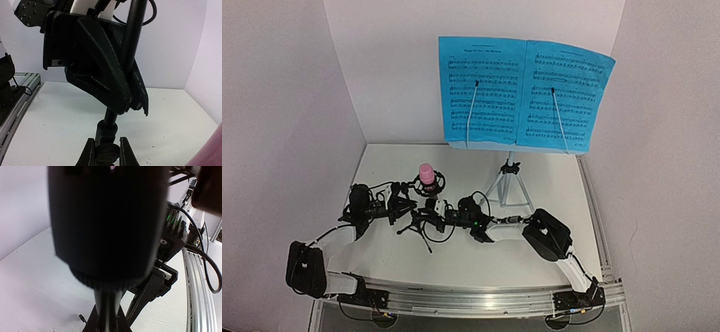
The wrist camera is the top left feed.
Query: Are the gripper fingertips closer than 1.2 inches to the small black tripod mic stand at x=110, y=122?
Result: Yep
